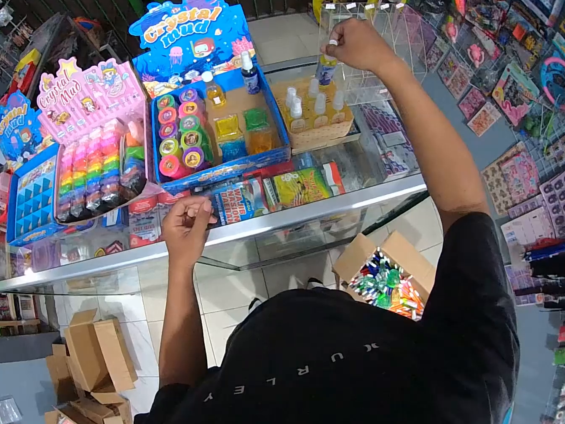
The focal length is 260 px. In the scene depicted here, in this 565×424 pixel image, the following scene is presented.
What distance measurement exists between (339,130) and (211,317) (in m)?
1.321

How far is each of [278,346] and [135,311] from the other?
128.9cm

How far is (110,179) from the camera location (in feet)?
1.416

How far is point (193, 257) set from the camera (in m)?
0.402

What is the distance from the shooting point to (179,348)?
380 mm

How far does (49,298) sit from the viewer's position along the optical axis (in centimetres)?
134.1

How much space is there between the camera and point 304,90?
1.557ft

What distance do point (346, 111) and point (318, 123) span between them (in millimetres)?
64

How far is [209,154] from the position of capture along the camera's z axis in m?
0.456

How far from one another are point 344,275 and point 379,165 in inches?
16.01

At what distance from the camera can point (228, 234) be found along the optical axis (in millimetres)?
468

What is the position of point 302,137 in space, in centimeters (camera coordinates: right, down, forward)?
(3.8, -13.6, 46.3)

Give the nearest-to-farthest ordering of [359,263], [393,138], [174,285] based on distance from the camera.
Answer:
[174,285] < [393,138] < [359,263]

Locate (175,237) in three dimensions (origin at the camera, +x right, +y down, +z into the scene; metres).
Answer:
(-0.169, 0.040, 0.388)

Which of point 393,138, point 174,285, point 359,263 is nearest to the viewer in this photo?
point 174,285

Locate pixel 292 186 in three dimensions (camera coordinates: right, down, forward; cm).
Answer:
(2.5, -6.4, 67.0)

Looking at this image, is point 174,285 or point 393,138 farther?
point 393,138

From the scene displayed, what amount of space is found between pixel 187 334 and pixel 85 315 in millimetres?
1406

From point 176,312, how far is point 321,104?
441mm

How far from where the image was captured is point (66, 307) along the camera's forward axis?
1394mm

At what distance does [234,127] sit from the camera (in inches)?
19.97

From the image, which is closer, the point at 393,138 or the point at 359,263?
the point at 393,138
